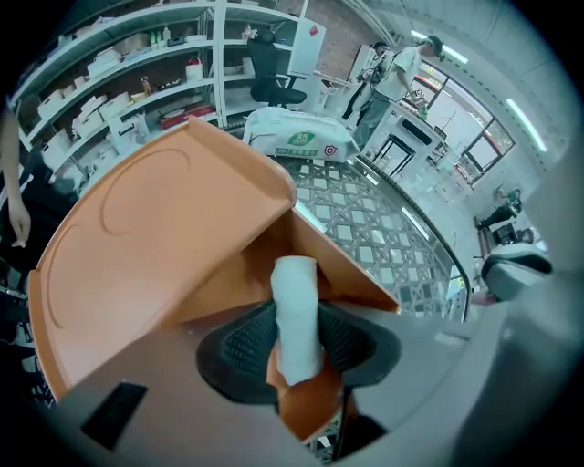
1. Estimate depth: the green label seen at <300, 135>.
I'd say 17.2 centimetres.
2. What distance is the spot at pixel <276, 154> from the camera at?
Close to 19.8 centimetres.
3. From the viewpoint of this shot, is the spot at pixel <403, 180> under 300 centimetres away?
yep
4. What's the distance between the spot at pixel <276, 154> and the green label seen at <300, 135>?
They're about 4.8 centimetres apart.
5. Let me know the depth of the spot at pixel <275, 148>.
Depth: 18.3 centimetres.
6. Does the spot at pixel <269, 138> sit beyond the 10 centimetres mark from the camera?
yep
